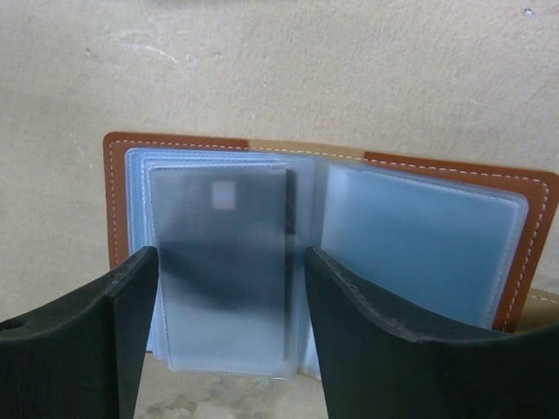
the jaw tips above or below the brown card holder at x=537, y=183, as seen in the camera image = below
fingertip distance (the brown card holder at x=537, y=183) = 114 millimetres
